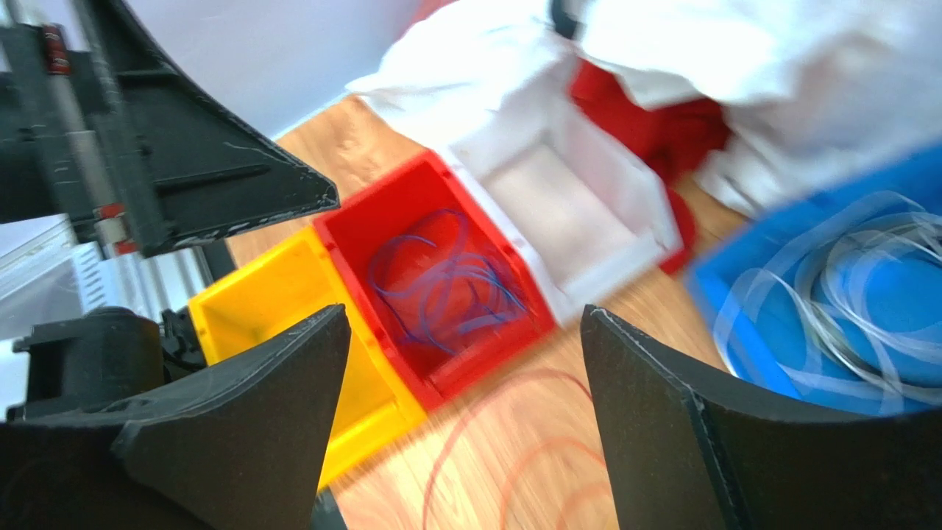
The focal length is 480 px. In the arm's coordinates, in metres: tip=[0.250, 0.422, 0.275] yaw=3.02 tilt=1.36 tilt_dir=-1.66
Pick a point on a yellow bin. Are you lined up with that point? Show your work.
Yellow bin: pixel (276, 291)
Going straight down, the gripper lands at: (522, 431)
Error right in the image: about -0.209 m
Error up in the image: about 0.119 m
Image right, in the arm's axes = (cos(yaw), sin(yaw)) = (cos(3.02), sin(3.02)) = (-0.993, 0.121)
Image up, in the arm's axes = (-sin(yaw), cos(yaw)) = (-0.121, -0.993)
Move = error right * image right + error up * image up = -0.209 * (-0.993, 0.121) + 0.119 * (-0.121, -0.993) = (0.193, -0.143) m
Target = tip + move = (0.250, 0.422) + (0.193, -0.143) = (0.443, 0.279) m
Distance to move = sqrt(0.193^2 + (-0.143)^2) = 0.240 m
Lined up (within 0.02 m)? 0.240 >= 0.02, so no
